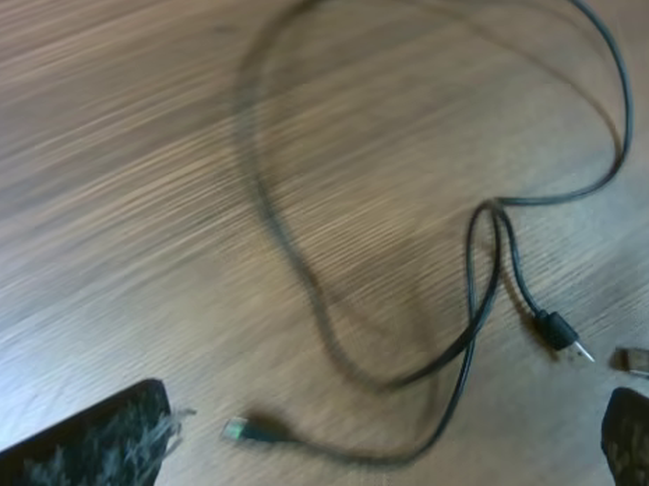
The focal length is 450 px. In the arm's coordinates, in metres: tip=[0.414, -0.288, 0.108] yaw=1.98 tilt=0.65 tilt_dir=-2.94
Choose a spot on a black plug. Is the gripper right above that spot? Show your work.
Black plug: pixel (554, 330)
Spot straight below the gripper: (350, 365)
Gap right in the image ≈ 0.099 m
Gap up in the image ≈ 0.016 m
Image right, in the arm's axes = (cos(yaw), sin(yaw)) = (cos(1.98), sin(1.98)) = (-0.398, 0.917)
Image up, in the arm's axes = (-sin(yaw), cos(yaw)) = (-0.917, -0.398)
Move = gap right * image right + gap up * image up = 0.099 * (-0.398, 0.917) + 0.016 * (-0.917, -0.398) = (-0.054, 0.084) m
Target = tip + move = (0.414, -0.288) + (-0.054, 0.084) = (0.360, -0.204) m
Distance to move = sqrt((-0.054)^2 + 0.084^2) = 0.100 m
Lined up (within 0.02 m)? 0.100 >= 0.02, so no
